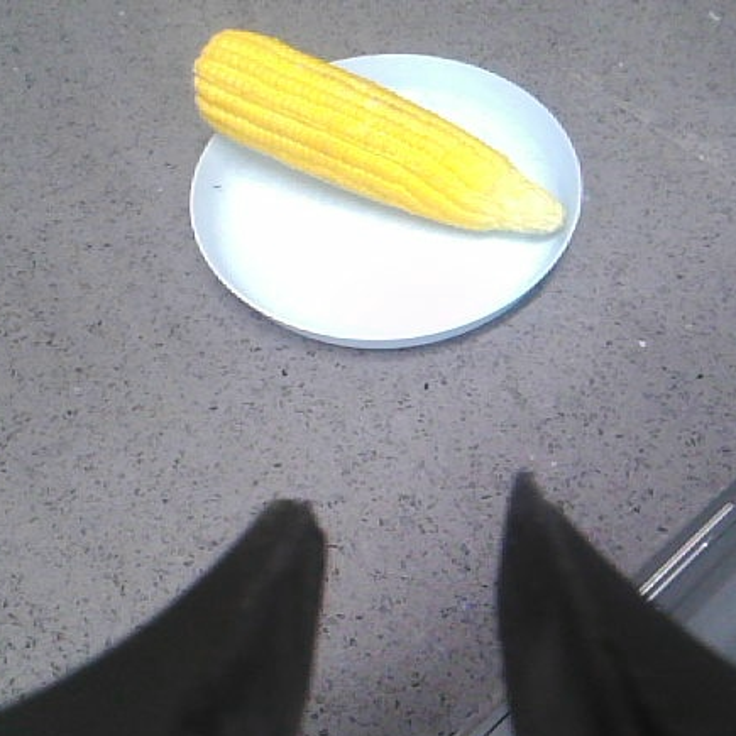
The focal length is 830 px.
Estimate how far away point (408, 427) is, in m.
0.340
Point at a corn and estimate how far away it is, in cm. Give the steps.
Location: (303, 110)
Edge pixels: (195, 64), (560, 224)
Size in the image = sqrt((560 - 195)**2 + (224 - 64)**2) = 399 px
Real size ~ 18.2 cm
Distance from the camera = focal length * real size / size in the image = 830 * 18.2 / 399 = 37.9 cm
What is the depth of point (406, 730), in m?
0.277
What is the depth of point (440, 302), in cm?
36.9
